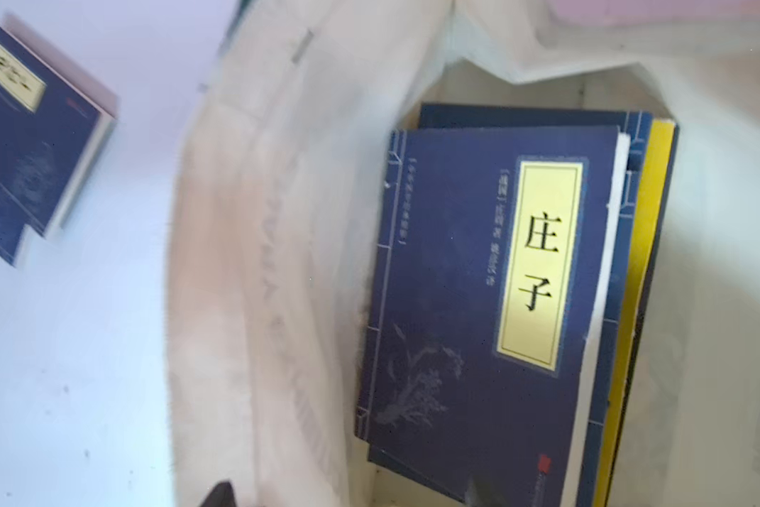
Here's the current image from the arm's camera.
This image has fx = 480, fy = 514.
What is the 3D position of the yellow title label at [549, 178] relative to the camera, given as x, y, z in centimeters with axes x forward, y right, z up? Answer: [24.0, 9.7, 2.7]
